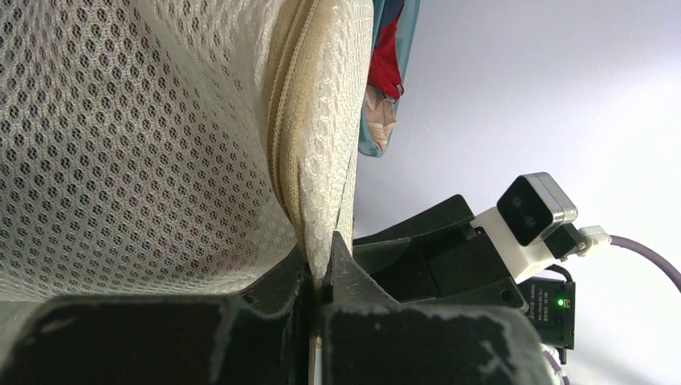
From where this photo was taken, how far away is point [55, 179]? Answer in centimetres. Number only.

13.1

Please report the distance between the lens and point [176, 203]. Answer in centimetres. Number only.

14.3

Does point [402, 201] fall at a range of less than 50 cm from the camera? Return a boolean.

false

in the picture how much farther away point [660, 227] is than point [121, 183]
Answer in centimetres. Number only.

48.5

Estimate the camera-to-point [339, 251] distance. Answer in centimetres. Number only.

11.2

